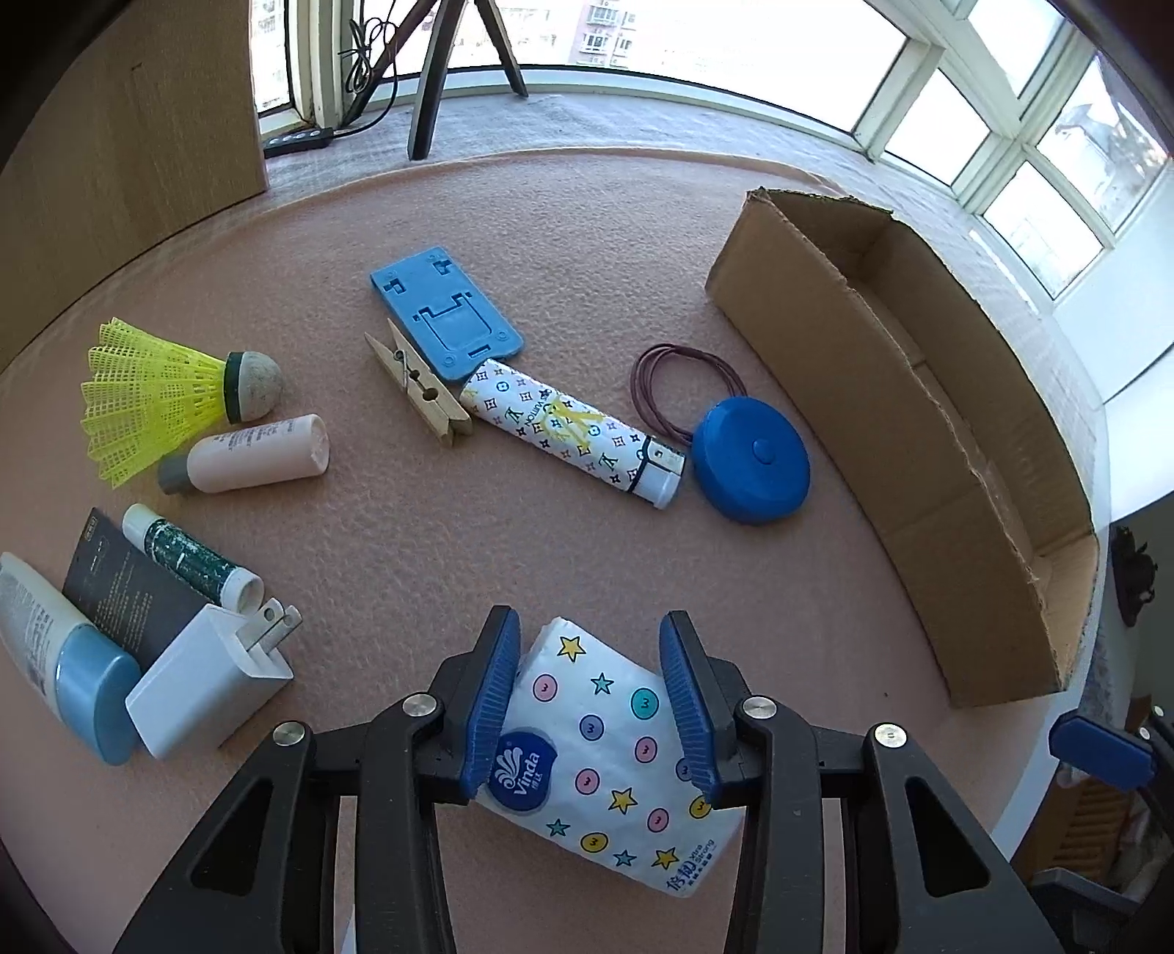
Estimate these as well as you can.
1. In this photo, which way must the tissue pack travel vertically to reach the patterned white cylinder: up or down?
Up
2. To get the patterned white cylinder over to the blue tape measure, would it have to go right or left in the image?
Right
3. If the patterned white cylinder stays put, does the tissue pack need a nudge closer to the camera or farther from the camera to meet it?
Farther
